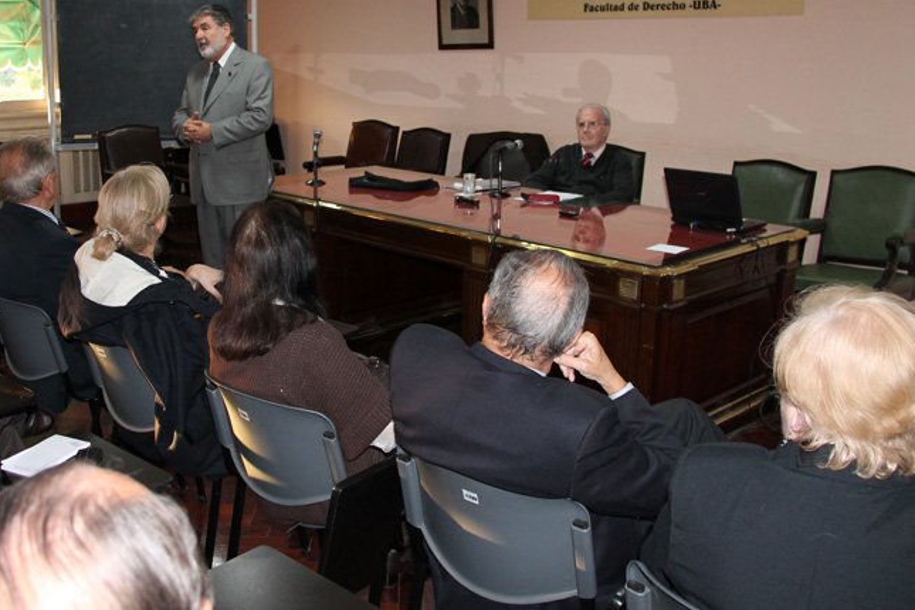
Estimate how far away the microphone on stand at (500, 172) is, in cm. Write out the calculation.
Edge pixels: (517, 139), (493, 195)
Physical span ≈ 27.8 cm
Apparent span = √((517 - 493)² + (195 - 139)²) = 61 px
Focal length ≈ 900 px
Distance = focal length × physical span / apparent span = 900 × 27.8 / 61 = 410.2 cm
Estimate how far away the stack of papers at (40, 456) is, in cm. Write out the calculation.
Edge pixels: (8, 474), (78, 439)
Physical span ≈ 16.8 cm
Apparent span = √((78 - 8)² + (474 - 439)²) = 78 px
Distance = focal length × physical span / apparent span = 900 × 16.8 / 78 = 193.8 cm
